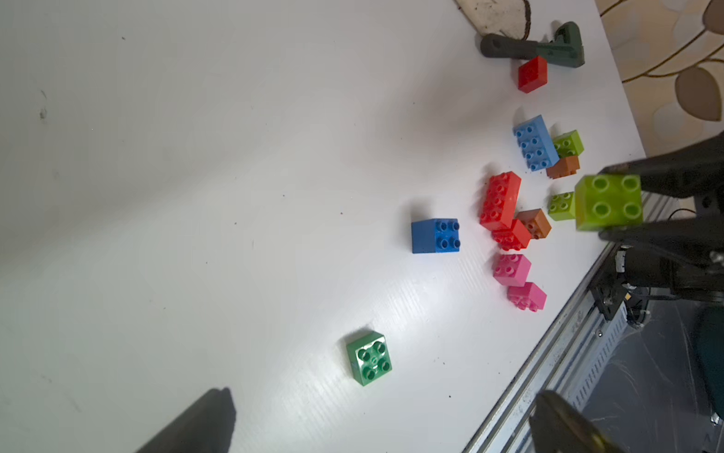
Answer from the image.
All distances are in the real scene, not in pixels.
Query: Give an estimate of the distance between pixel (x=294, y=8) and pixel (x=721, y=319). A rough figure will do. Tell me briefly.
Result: Straight line: 94 cm.
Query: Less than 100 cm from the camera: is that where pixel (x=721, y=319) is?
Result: yes
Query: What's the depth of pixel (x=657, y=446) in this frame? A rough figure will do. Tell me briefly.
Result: Around 51 cm.
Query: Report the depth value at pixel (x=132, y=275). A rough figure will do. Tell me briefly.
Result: Its depth is about 22 cm.
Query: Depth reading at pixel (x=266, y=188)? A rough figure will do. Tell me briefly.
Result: 27 cm from the camera.
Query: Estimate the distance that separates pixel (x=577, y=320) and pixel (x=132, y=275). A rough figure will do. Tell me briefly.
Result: It comes to 54 cm.
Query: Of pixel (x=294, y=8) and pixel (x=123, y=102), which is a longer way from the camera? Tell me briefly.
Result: I'd go with pixel (x=294, y=8).
